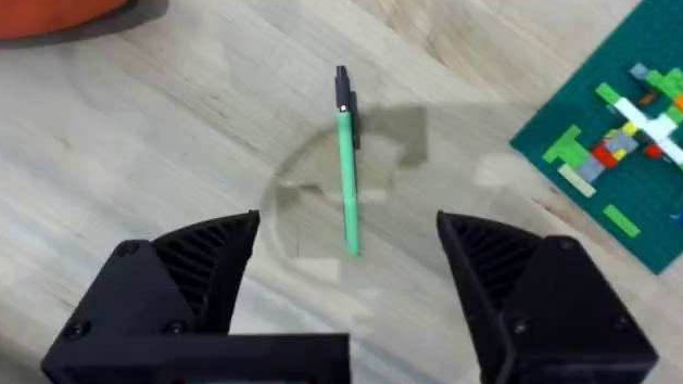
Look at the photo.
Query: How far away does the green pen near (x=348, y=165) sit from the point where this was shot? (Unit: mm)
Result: About 302 mm
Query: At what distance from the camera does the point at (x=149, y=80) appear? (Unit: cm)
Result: About 30.5 cm
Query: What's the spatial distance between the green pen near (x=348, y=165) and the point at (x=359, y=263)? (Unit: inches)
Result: About 3.2 in
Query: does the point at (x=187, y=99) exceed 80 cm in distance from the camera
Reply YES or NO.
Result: NO
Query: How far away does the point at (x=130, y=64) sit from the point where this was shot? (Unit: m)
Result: About 0.303 m
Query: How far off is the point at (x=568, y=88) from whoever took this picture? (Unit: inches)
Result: About 11.4 in
